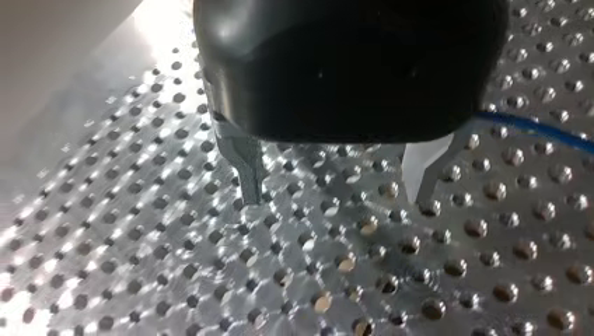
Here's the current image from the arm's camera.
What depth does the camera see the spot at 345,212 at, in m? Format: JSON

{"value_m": 0.197}

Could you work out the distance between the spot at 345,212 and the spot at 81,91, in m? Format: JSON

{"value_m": 0.198}

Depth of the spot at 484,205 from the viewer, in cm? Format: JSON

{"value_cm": 18.4}

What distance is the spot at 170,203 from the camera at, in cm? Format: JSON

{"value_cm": 22.1}

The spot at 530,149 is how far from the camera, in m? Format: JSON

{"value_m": 0.192}

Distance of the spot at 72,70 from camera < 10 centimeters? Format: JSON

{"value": false}

